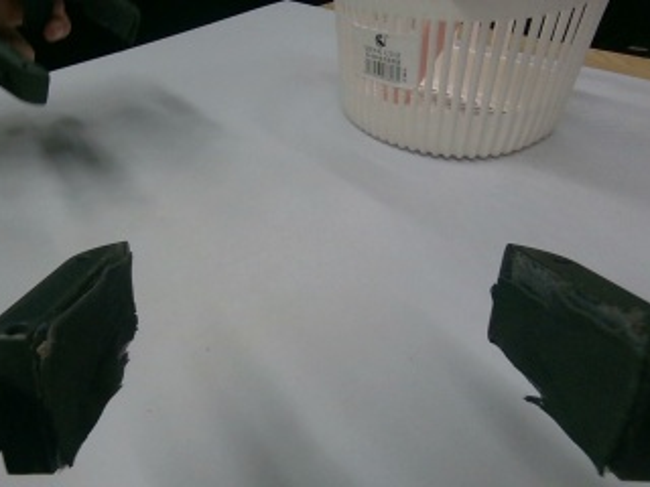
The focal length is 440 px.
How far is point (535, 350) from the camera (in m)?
0.081
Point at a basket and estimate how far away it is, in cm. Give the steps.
Position in the image: (468, 72)
Edge pixels: (340, 79), (575, 79)
Span in pixels = 575 − 340 = 235 px
True span ≈ 13.9 cm
Distance from the camera = focal length × true span / span in pixels = 440 × 13.9 / 235 = 26.0 cm
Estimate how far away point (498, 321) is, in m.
0.090
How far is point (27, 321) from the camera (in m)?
0.063
